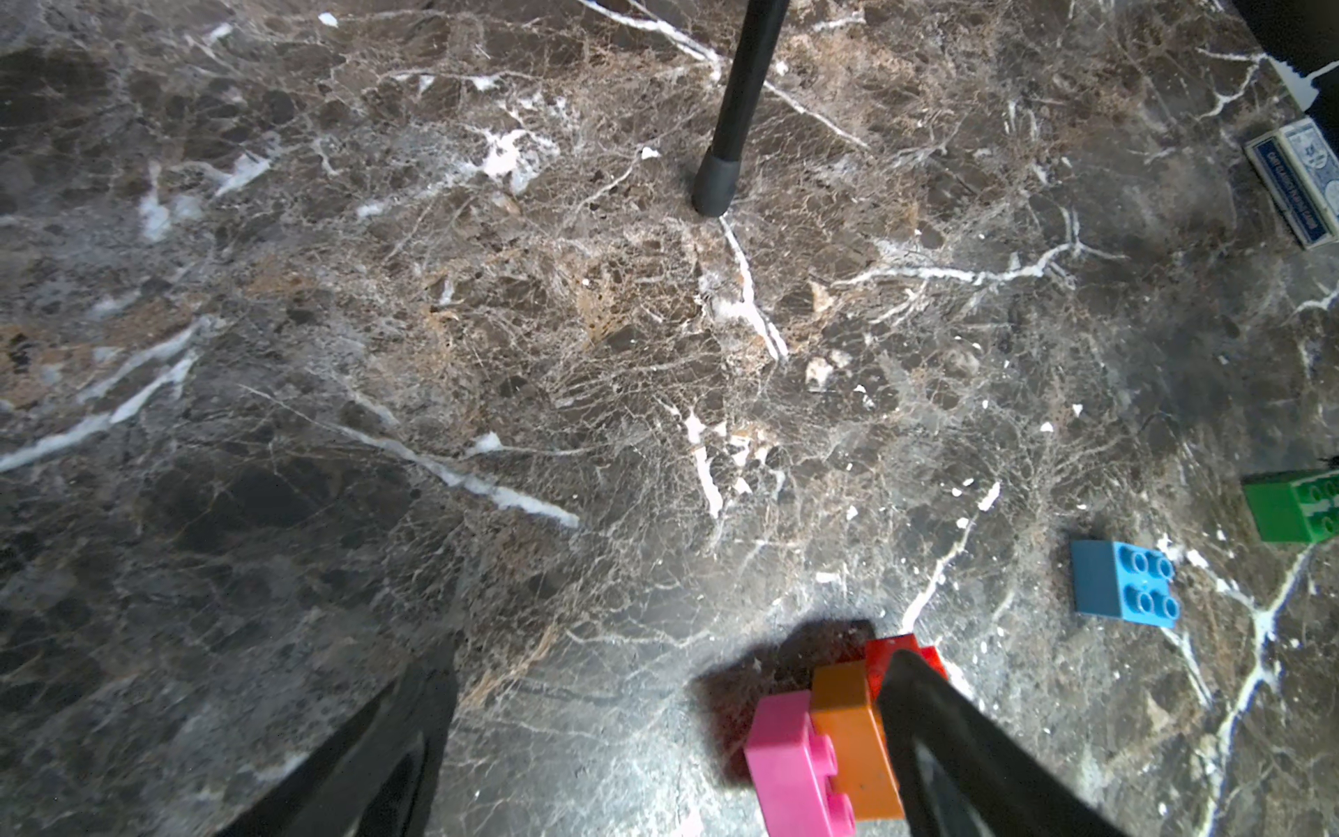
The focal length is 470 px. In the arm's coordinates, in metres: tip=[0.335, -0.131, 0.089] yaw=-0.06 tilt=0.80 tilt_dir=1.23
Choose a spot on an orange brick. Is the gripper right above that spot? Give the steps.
Orange brick: at (844, 713)
Where the gripper would land: (600, 625)
Gap right in the image ≈ 0.074 m
Gap up in the image ≈ -0.024 m
Image right, in the arm's axes = (cos(yaw), sin(yaw)) = (cos(-0.06), sin(-0.06)) = (0.998, -0.060)
Image up, in the arm's axes = (-sin(yaw), cos(yaw)) = (0.060, 0.998)
Move = gap right · image right + gap up · image up = 0.074 · (0.998, -0.060) + (-0.024) · (0.060, 0.998) = (0.072, -0.028) m
New position = tip + move = (0.335, -0.131) + (0.072, -0.028) = (0.407, -0.159) m
Length of the move = √(0.072² + (-0.028)²) = 0.077 m
Lined up (within 0.02 m)? 0.077 ≥ 0.02, so no
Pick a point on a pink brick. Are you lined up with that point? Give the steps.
Pink brick: at (792, 759)
Where the gripper would land: (600, 625)
Gap right in the image ≈ 0.053 m
Gap up in the image ≈ -0.033 m
Image right, in the arm's axes = (cos(yaw), sin(yaw)) = (cos(-0.06), sin(-0.06)) = (0.998, -0.060)
Image up, in the arm's axes = (-sin(yaw), cos(yaw)) = (0.060, 0.998)
Move = gap right · image right + gap up · image up = 0.053 · (0.998, -0.060) + (-0.033) · (0.060, 0.998) = (0.051, -0.036) m
New position = tip + move = (0.335, -0.131) + (0.051, -0.036) = (0.386, -0.167) m
Length of the move = √(0.051² + (-0.036)²) = 0.062 m
Lined up (within 0.02 m)? 0.062 ≥ 0.02, so no
